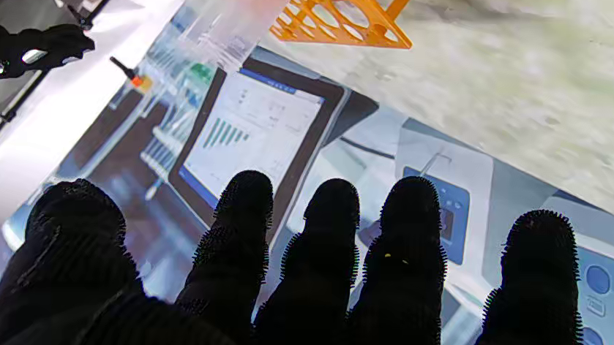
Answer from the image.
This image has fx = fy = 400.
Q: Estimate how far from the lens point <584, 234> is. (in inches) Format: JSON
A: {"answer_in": 19.8}
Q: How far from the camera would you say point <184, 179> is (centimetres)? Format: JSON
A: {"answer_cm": 84.3}
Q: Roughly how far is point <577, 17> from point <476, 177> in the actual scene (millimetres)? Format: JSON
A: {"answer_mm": 397}
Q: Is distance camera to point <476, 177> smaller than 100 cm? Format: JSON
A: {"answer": true}
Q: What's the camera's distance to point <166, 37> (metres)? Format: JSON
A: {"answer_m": 1.093}
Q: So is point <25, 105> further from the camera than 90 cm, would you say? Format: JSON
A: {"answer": true}
